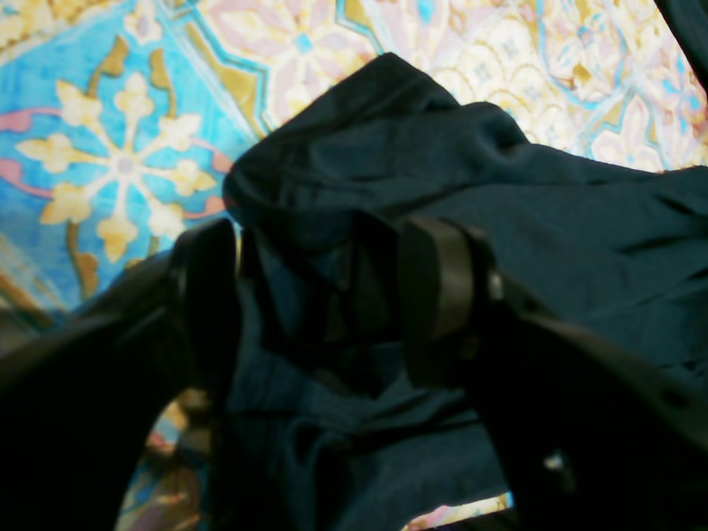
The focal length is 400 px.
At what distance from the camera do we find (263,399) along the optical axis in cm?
14.5

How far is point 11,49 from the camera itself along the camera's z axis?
12.1cm

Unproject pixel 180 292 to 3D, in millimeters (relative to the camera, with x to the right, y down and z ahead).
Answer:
(-34, 5, 77)

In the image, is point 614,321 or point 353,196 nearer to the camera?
point 353,196

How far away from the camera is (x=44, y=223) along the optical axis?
124 millimetres

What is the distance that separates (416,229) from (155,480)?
0.127 m

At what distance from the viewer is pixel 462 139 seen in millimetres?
187

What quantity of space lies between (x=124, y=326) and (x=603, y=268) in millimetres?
234

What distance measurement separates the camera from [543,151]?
0.741 feet

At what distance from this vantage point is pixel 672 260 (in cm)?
25.8

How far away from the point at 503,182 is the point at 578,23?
0.143 meters

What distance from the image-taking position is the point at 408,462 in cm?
15.5

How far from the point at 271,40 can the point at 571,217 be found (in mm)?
177

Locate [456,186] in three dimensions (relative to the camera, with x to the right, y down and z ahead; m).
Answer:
(0.047, -0.037, 0.190)

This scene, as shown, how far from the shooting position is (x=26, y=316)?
121 millimetres

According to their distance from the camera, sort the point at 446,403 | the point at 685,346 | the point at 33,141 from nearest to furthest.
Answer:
the point at 33,141
the point at 446,403
the point at 685,346

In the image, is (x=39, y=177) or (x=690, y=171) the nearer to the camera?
(x=39, y=177)

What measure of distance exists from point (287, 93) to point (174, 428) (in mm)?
137

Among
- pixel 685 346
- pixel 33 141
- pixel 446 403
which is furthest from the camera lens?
pixel 685 346

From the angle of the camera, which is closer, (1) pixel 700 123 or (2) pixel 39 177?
(2) pixel 39 177

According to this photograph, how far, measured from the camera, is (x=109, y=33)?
5.27 inches

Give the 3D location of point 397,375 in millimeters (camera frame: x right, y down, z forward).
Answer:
(18, 45, 166)

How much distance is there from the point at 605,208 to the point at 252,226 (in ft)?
0.681
